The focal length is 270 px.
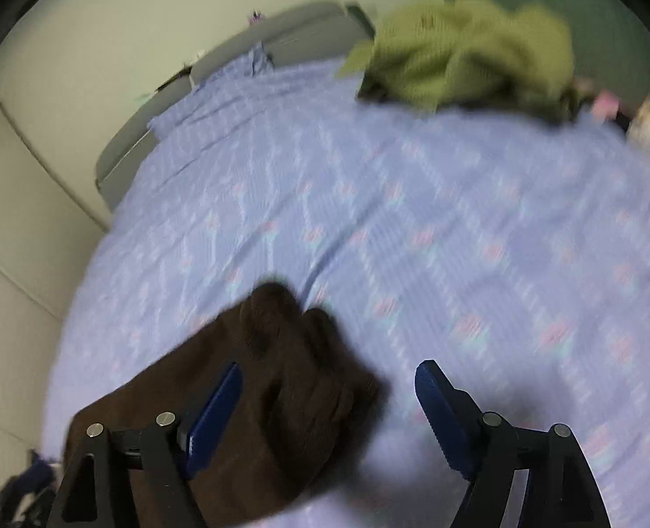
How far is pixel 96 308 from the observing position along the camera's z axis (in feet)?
1.633

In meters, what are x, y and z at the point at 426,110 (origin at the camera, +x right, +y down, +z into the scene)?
(0.162, -0.253, 0.372)

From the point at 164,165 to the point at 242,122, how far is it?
365 millimetres

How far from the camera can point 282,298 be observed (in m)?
0.223

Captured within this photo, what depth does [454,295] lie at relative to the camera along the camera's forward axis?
18.2 cm

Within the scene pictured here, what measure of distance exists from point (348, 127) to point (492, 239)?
334mm

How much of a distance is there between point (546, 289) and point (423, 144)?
0.773 ft

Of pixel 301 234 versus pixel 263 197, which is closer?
pixel 301 234

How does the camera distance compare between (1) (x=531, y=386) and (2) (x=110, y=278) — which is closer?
(1) (x=531, y=386)

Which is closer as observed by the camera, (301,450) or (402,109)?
(301,450)

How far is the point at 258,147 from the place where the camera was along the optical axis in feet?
1.804

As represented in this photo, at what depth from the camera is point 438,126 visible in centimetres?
32.7

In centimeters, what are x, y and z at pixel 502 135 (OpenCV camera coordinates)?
(22.0, -16.7, 26.2)

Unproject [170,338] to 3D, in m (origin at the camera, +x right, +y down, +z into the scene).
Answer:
(-0.190, 0.088, 0.288)

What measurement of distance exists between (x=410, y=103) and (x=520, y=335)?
0.431 meters

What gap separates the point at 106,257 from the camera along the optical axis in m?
0.728

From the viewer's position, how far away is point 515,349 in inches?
5.46

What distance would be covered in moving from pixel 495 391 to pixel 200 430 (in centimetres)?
15.9

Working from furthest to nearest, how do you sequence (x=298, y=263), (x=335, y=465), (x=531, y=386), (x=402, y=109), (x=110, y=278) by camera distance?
(x=110, y=278) > (x=402, y=109) > (x=298, y=263) > (x=335, y=465) > (x=531, y=386)

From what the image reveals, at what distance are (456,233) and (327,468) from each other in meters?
0.207

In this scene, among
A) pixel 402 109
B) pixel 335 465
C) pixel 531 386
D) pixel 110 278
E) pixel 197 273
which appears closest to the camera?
pixel 531 386

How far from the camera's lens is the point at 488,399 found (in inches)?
5.08

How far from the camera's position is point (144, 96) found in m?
1.179
